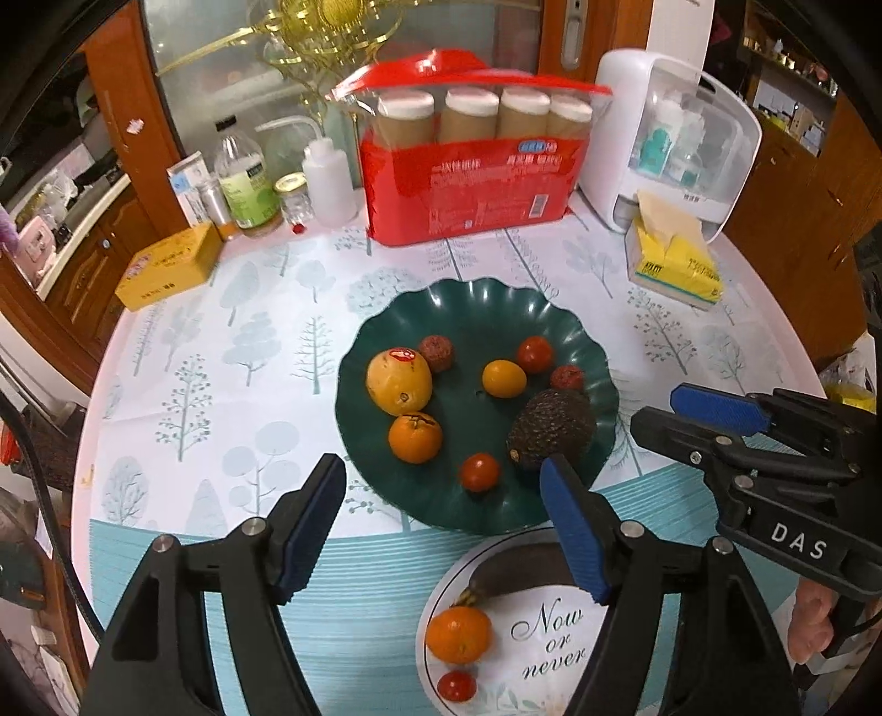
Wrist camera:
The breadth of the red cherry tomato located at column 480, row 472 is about 3.0 cm.
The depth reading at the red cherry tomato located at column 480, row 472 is 23.9 cm.
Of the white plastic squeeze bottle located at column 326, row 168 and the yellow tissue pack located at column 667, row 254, the yellow tissue pack is less tall.
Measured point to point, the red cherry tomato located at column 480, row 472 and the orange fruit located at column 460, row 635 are 11.9 cm apart.
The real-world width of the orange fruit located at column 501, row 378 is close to 3.7 cm.
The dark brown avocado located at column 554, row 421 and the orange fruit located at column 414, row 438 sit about 10.0 cm from each other.
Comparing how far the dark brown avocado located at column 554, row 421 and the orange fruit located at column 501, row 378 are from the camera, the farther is the orange fruit.
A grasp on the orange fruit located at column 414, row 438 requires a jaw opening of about 4.0 cm.
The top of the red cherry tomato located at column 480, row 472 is 2.7 cm above the tabletop.
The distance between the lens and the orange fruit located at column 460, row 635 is 16.9 cm.
